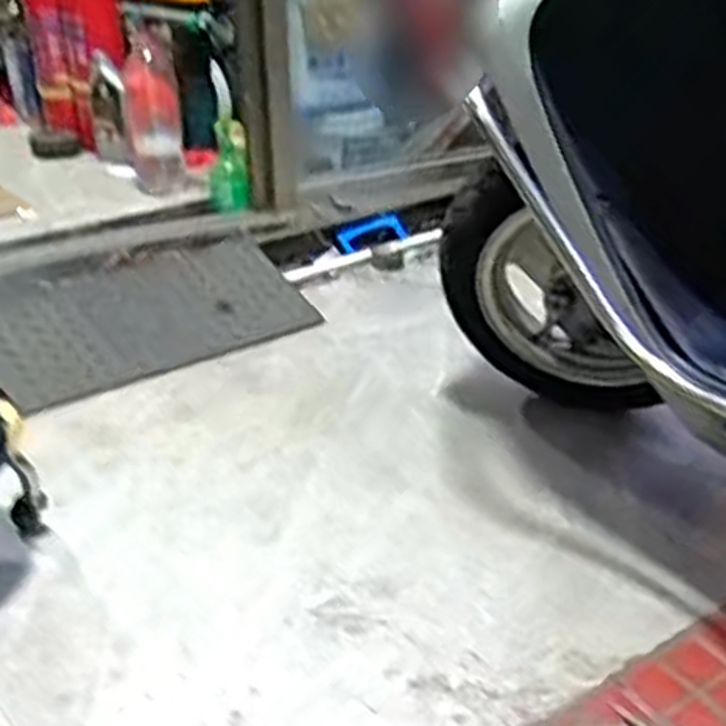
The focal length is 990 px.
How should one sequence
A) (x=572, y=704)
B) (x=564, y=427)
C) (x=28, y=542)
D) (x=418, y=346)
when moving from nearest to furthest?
(x=572, y=704) < (x=28, y=542) < (x=564, y=427) < (x=418, y=346)

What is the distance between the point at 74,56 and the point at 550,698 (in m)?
1.944

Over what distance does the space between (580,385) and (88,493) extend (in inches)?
28.91

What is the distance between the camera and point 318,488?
1356 mm

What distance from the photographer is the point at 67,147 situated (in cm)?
251.2

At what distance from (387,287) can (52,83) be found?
1.073 metres

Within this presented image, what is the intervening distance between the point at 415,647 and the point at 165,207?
53.41 inches

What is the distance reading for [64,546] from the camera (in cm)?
123.1

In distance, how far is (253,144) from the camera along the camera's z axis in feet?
7.044

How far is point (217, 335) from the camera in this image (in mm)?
1757

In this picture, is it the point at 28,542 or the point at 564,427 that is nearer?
the point at 28,542

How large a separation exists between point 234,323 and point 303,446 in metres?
0.424

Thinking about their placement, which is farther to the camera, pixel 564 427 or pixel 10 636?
pixel 564 427

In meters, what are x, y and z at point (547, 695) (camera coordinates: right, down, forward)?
(0.196, 0.352, 1.001)

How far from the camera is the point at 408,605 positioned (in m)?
1.132

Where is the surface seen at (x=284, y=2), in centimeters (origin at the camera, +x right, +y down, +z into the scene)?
(-14.3, -64.6, 201.0)

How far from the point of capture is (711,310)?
3.641 ft

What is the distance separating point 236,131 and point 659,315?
1303 millimetres

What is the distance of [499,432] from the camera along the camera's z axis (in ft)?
4.886

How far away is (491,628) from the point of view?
109.7 centimetres

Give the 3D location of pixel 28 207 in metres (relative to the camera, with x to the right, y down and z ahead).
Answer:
(-0.662, -0.291, 2.088)

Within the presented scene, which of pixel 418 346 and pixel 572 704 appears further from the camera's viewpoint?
pixel 418 346

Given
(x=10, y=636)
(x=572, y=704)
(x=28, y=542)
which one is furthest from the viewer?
(x=28, y=542)
